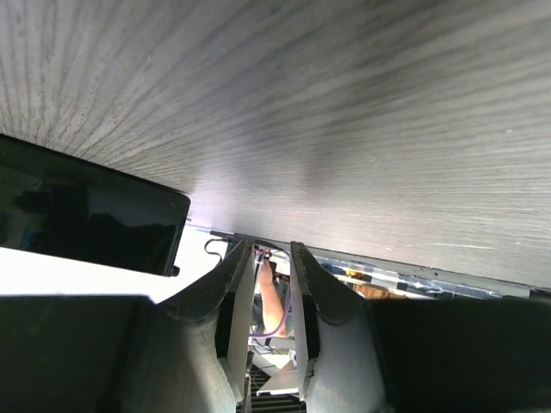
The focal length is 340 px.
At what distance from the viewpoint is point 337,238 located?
0.262 metres

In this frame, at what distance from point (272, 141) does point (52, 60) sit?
1.81 inches

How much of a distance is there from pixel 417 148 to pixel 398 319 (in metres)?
0.039

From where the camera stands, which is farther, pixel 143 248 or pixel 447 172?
pixel 143 248

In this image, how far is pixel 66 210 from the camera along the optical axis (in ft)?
0.562

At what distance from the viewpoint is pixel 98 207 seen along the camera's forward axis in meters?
0.178

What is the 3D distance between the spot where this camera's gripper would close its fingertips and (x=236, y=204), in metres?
0.066

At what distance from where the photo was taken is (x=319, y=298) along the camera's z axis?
82 millimetres

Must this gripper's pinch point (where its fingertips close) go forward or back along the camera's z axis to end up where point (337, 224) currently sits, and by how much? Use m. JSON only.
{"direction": "forward", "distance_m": 0.038}

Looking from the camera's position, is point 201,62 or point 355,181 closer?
point 201,62

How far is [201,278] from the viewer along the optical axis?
10.0cm

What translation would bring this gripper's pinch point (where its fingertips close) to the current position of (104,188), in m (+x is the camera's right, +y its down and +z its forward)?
(-0.089, -0.027, 0.028)

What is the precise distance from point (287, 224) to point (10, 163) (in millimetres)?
162

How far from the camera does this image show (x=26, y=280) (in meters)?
0.726

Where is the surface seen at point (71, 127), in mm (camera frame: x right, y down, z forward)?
(-68, -26, 111)

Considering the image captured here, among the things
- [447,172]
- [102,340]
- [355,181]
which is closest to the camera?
[102,340]

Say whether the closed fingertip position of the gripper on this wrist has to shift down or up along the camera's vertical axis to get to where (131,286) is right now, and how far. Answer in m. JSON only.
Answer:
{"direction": "down", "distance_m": 0.189}

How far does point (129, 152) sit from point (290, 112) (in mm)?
92

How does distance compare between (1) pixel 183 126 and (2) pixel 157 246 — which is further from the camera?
(2) pixel 157 246

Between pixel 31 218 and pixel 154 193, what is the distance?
0.060 metres

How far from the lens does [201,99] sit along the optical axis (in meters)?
0.065

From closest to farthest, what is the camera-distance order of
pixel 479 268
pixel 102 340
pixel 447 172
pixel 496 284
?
pixel 102 340
pixel 447 172
pixel 479 268
pixel 496 284

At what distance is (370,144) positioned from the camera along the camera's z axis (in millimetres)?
67

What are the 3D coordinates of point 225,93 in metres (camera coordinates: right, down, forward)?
(-0.009, -0.020, 0.059)

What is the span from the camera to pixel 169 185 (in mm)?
196

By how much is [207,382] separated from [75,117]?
0.083 meters

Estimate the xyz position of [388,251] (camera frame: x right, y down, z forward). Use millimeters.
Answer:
(87, 36, 263)
